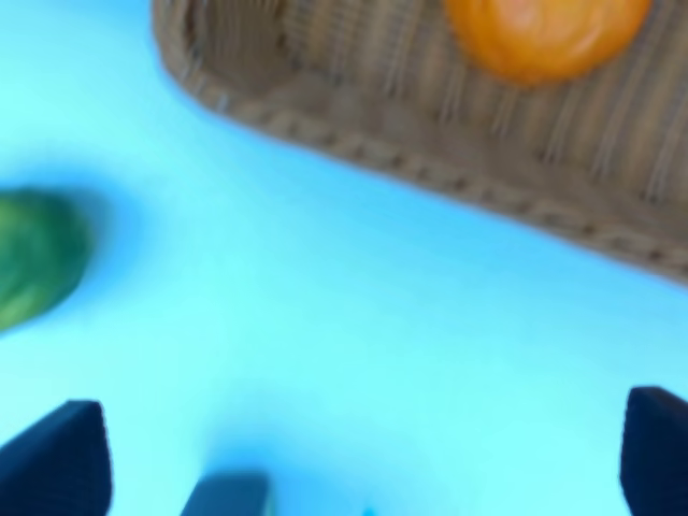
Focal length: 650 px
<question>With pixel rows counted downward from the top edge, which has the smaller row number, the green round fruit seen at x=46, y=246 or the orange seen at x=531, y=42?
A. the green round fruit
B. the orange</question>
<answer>B. the orange</answer>
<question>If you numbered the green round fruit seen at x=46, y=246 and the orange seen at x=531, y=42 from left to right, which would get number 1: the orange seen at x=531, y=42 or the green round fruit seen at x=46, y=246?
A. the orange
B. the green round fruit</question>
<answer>B. the green round fruit</answer>
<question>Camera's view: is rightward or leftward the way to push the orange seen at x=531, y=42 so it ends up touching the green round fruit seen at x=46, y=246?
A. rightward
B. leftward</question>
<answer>B. leftward</answer>
